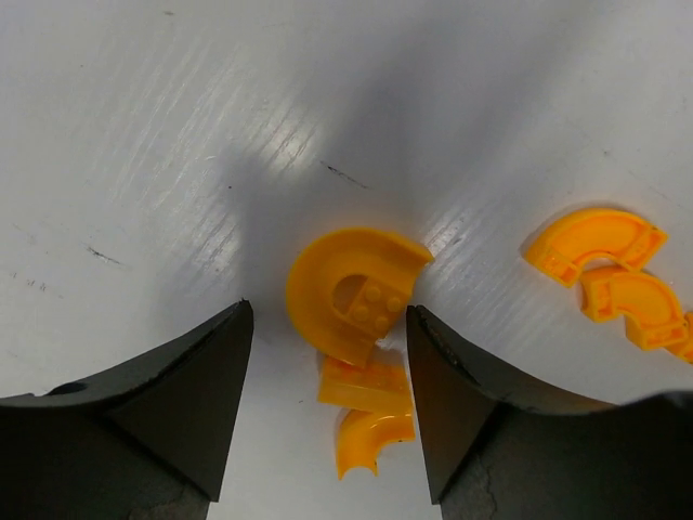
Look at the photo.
Query: how about the surface at column 481, row 473, is it farther than 20 cm from the camera
(Y/N)
Result: N.
Query: the surface at column 155, row 185 or the surface at column 471, row 453 nearer to camera
Result: The surface at column 471, row 453.
Query: So how far away from us is the surface at column 75, row 495 in this picture?
Result: 5.6 cm.
Query: Can you estimate how far the surface at column 471, row 453 is from the surface at column 75, row 495?
Result: 6.3 cm.
Query: Estimate the distance that separates the surface at column 492, row 272 and the surface at column 155, row 185.
Result: 11.7 cm.
